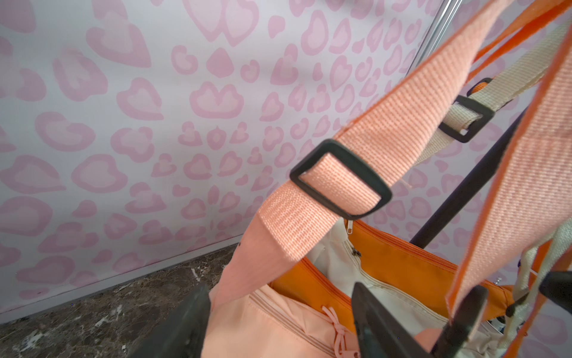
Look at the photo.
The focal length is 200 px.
Q1. Estimate where the black buckle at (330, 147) is relative to the camera in 3D, returning x, y, z in cm with axes x forward, y left, z up.
A1. [8.8, -2.2, 1.3]

